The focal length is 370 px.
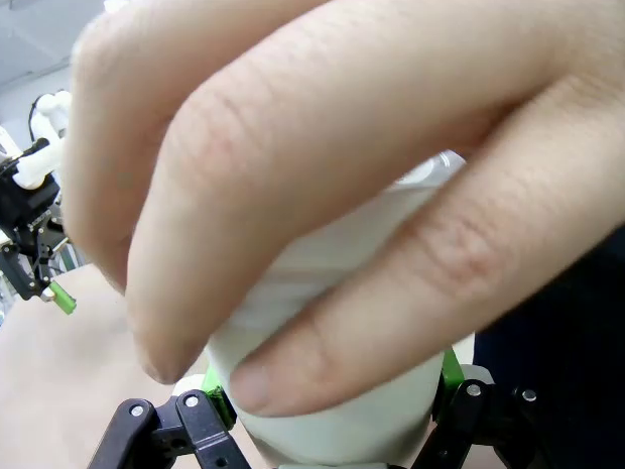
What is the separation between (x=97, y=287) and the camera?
1.928 feet

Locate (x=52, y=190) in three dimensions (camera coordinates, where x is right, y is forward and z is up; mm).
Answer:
(-284, 330, 51)

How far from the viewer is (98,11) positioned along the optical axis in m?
3.093

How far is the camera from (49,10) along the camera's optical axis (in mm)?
2434

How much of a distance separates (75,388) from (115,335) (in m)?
0.107

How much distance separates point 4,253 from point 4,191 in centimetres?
7.0

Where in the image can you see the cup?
(333,413)

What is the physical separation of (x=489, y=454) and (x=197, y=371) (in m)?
0.289

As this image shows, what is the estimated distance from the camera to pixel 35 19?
2460 millimetres

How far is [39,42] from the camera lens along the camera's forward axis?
10.448 ft

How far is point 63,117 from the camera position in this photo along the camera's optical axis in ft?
5.274

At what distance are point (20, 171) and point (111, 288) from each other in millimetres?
355

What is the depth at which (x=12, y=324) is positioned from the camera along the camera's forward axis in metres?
0.508

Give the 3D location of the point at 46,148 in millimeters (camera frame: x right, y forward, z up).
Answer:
(-257, 283, 85)

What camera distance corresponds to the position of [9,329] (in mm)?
492

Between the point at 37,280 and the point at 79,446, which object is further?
the point at 37,280

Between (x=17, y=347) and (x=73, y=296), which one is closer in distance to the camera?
(x=17, y=347)

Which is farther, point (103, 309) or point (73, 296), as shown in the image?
point (73, 296)
